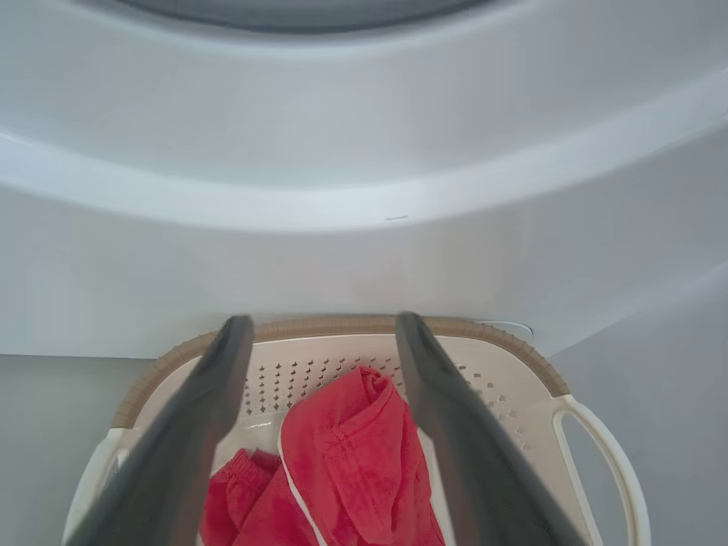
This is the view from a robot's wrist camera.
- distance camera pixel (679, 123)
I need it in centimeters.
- 17.0 centimeters
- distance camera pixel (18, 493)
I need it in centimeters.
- 26.3 centimeters
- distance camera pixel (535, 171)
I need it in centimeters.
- 18.5 centimeters
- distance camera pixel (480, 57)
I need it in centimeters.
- 15.3 centimeters
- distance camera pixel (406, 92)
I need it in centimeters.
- 16.2 centimeters
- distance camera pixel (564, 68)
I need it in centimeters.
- 15.8 centimeters
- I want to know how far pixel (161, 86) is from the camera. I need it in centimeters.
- 14.4 centimeters
